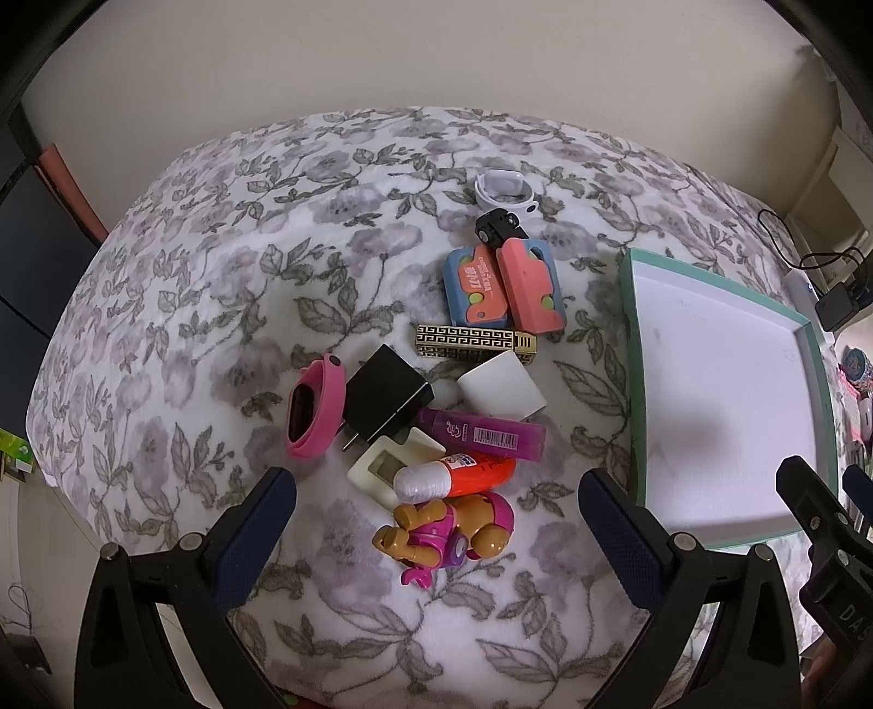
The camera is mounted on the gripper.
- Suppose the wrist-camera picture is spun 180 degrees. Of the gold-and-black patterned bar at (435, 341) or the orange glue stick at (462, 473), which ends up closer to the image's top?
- The orange glue stick.
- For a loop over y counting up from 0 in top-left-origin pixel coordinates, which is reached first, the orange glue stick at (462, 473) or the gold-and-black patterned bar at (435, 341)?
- The gold-and-black patterned bar.
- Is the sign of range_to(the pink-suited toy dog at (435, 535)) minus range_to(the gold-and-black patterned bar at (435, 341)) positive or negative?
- Negative.
